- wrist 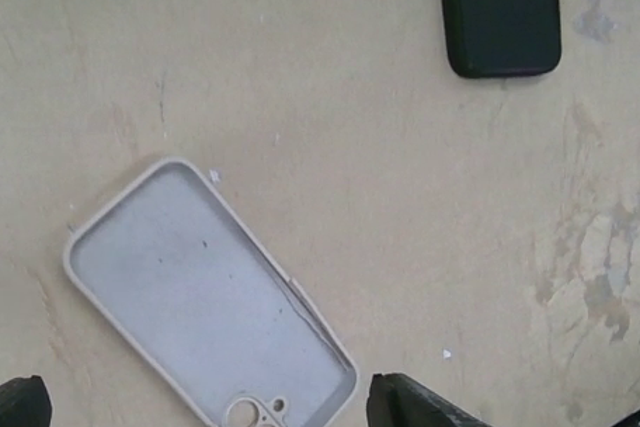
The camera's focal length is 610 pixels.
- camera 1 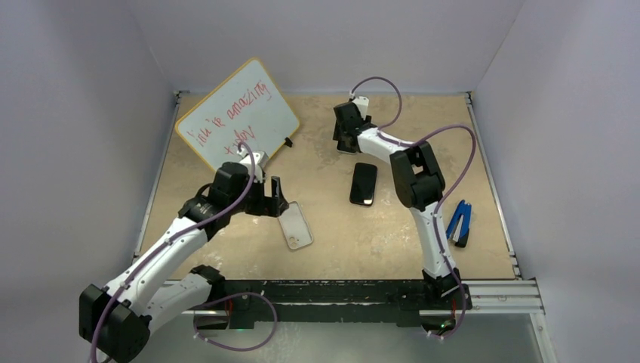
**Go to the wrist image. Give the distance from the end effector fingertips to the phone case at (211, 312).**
5.5 in

